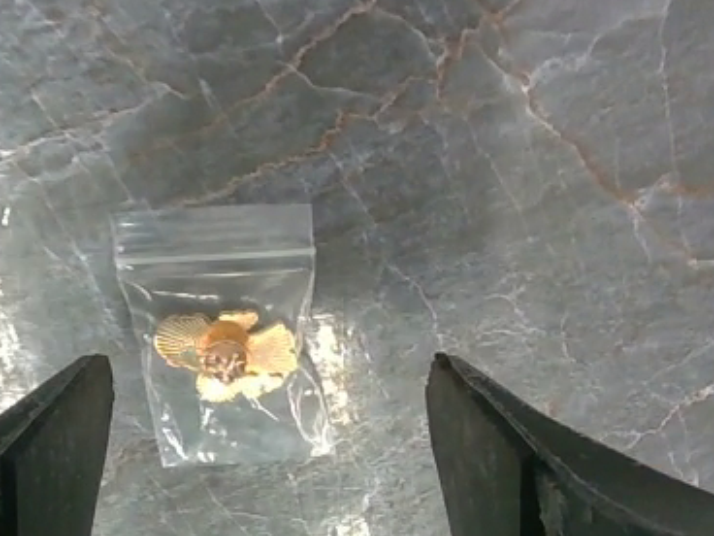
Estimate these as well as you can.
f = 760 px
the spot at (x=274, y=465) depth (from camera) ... 17.8 cm
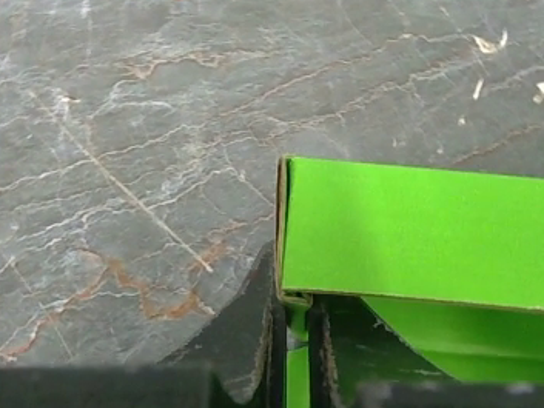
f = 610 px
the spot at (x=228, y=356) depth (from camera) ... 8.5 cm
